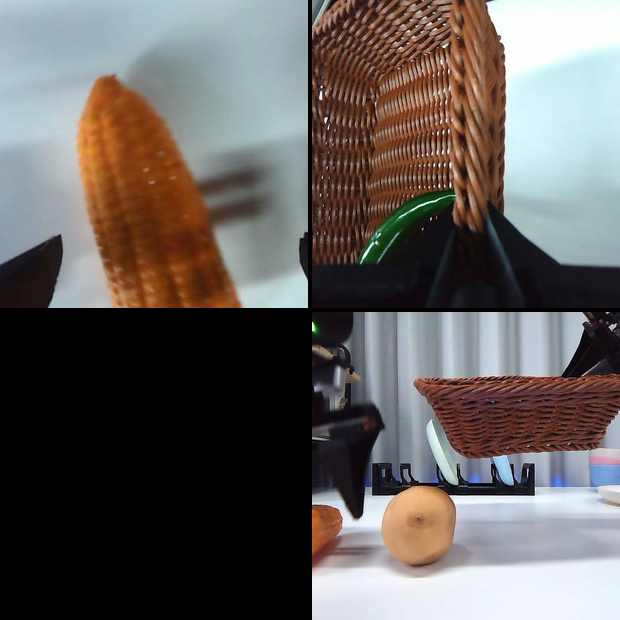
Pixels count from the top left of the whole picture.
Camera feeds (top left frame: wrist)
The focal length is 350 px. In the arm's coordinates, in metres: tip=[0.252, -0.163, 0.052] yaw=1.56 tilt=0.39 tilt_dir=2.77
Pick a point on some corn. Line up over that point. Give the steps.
Corn: pixel (162, 245)
Spot straight below the gripper: (182, 246)
Gap right in the image ≈ -0.010 m
Gap up in the image ≈ 0.006 m
Image right, in the arm's axes = (cos(yaw), sin(yaw)) = (cos(1.56), sin(1.56)) = (0.011, 1.000)
Image up, in the arm's axes = (-sin(yaw), cos(yaw)) = (-1.000, 0.011)
Move = gap right × image right + gap up × image up = -0.010 × (0.011, 1.000) + 0.006 × (-1.000, 0.011) = (-0.006, -0.010) m
New position = tip + move = (0.252, -0.163) + (-0.006, -0.010) = (0.246, -0.173) m
Length of the move = √((-0.006)² + (-0.010)²) = 0.012 m
Lined up to begin with (within 0.02 m)? 0.012 < 0.02, so yes
